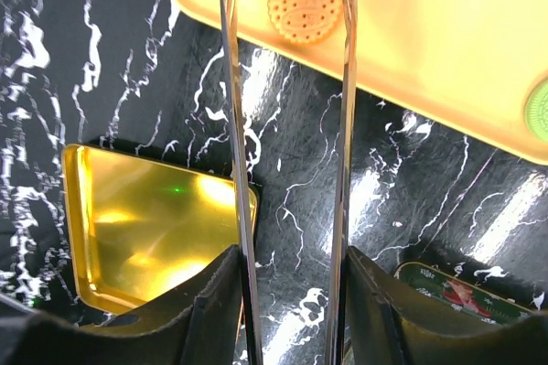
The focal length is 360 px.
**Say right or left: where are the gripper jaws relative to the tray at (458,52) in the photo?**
left

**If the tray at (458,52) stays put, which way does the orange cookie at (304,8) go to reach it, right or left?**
right

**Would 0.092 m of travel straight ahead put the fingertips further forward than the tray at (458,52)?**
no

